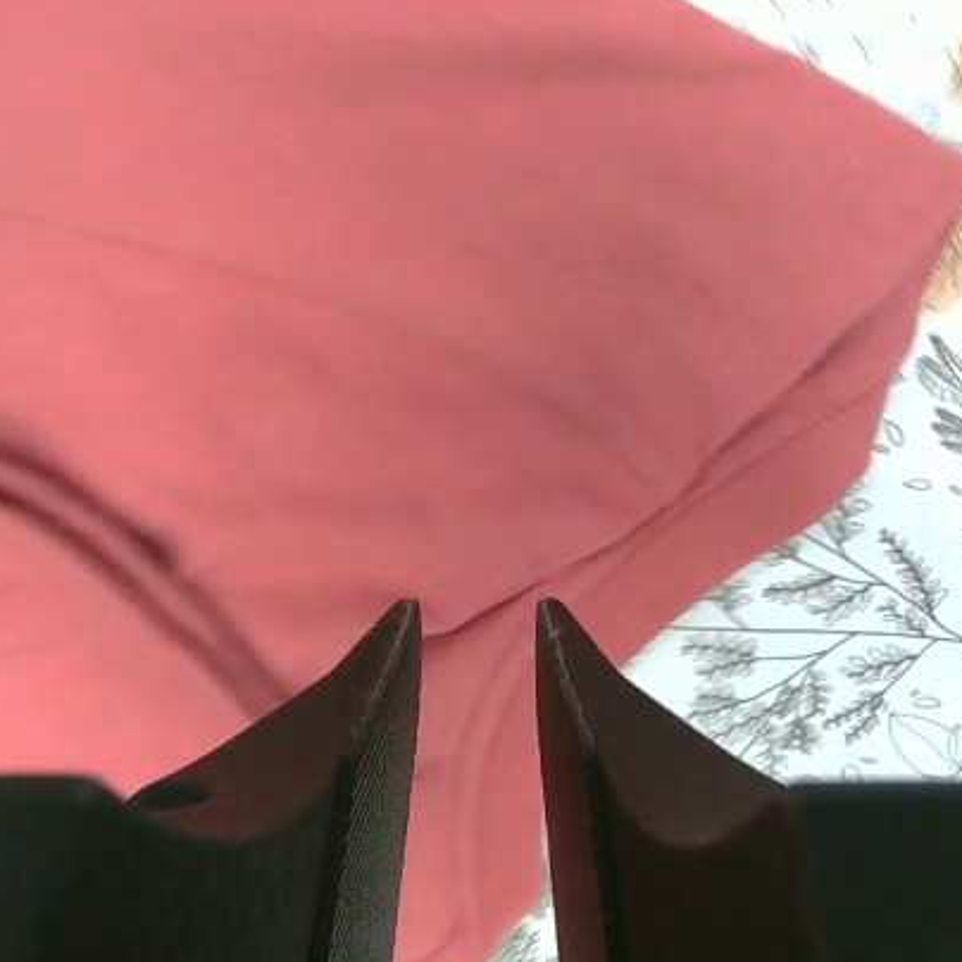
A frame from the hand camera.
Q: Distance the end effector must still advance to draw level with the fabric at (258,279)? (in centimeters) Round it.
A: around 9 centimetres
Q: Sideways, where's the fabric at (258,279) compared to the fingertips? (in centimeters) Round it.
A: left: 5 centimetres
